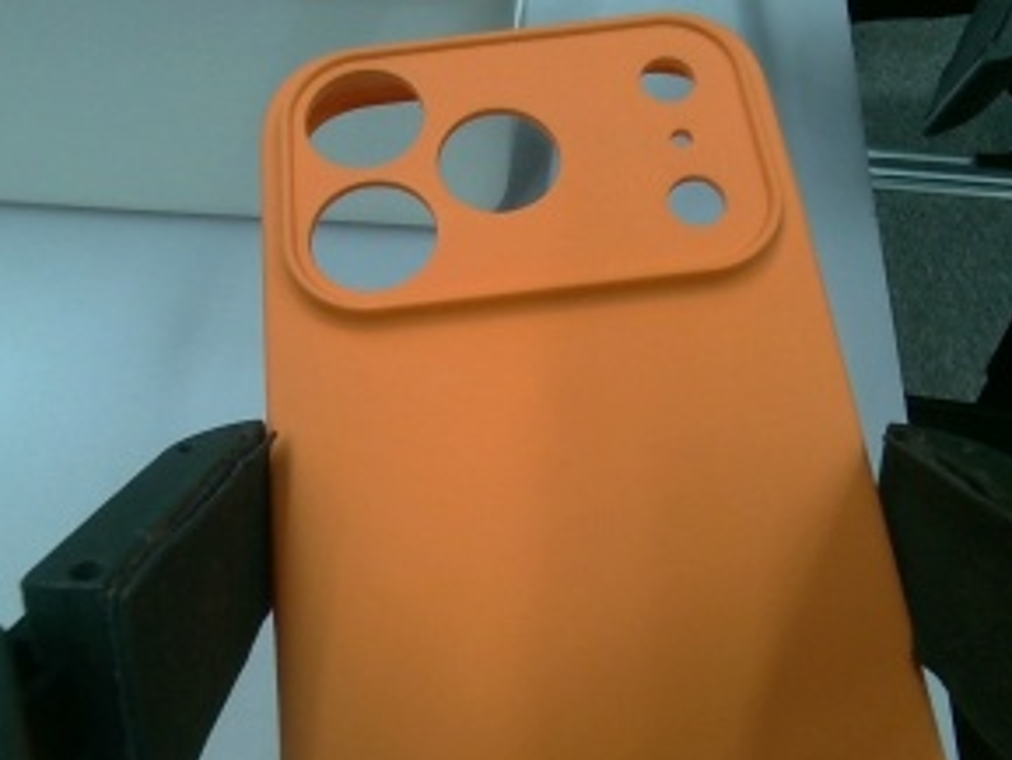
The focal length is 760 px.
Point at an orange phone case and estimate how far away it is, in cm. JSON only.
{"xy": [597, 646], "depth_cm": 7.7}
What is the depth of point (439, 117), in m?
0.10
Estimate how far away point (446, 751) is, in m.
0.07
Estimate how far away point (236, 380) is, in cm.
24.2
